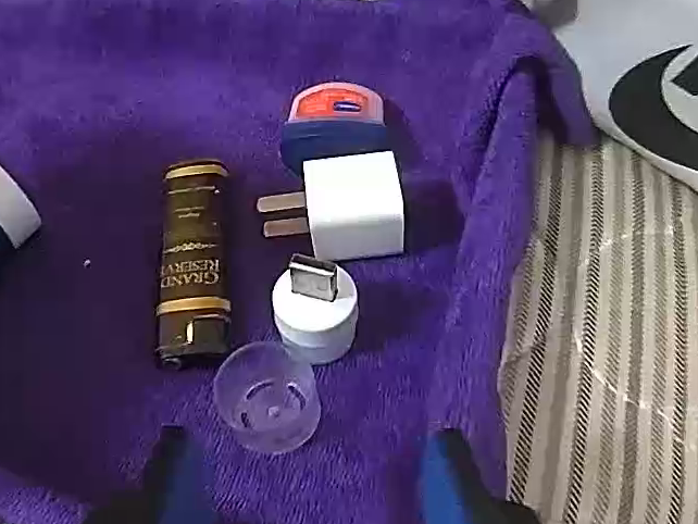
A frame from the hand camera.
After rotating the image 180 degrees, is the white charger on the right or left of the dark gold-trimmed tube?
left
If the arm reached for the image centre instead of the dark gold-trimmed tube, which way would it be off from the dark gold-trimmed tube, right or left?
right
